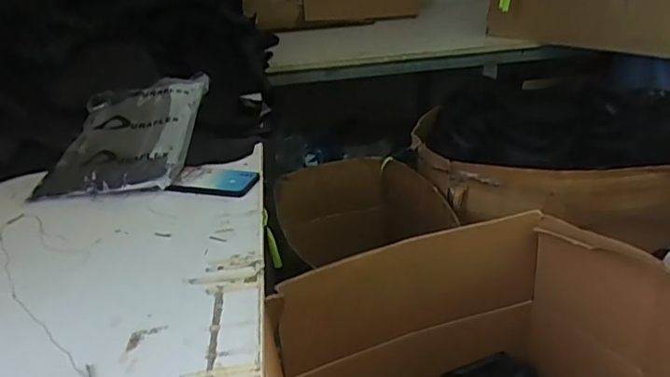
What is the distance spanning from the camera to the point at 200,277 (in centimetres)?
70.2

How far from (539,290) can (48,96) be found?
3.723 ft

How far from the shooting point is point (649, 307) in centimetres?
97.5

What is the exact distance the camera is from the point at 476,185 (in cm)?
135.5

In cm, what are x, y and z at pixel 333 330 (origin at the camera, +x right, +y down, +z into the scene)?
(-0.3, 27.7, 103.7)

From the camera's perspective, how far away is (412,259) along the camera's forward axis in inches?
41.18

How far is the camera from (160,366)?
56.9cm

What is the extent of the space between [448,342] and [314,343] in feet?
1.082

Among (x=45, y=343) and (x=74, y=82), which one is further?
(x=74, y=82)

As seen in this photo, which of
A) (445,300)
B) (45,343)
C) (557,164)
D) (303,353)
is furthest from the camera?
(557,164)

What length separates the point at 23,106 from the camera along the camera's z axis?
1091 mm

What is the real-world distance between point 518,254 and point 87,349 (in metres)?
0.851

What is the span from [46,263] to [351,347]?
588 mm

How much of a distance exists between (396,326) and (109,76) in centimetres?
83.0

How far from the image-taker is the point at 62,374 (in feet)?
1.861

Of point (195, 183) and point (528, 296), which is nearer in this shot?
point (195, 183)

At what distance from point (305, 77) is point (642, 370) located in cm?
144.5

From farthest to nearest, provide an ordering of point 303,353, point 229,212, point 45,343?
1. point 303,353
2. point 229,212
3. point 45,343

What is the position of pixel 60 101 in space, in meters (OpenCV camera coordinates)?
(-0.576, -0.183, 1.117)

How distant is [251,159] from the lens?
101.3 centimetres

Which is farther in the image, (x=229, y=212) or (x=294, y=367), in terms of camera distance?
(x=294, y=367)

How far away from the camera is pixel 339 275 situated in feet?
3.206

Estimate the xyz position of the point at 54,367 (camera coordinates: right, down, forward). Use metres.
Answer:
(-0.305, 0.194, 0.579)
